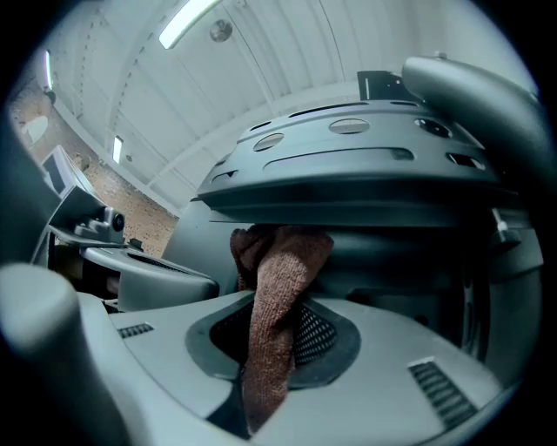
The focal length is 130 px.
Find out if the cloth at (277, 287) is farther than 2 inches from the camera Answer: Yep
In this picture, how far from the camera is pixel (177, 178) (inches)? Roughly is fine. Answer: 102 inches
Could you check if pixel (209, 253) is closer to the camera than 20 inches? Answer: Yep
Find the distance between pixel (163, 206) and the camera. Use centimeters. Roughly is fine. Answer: 330 centimeters
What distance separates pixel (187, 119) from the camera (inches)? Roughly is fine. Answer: 53 inches
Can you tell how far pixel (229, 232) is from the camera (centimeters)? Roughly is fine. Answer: 19 centimeters
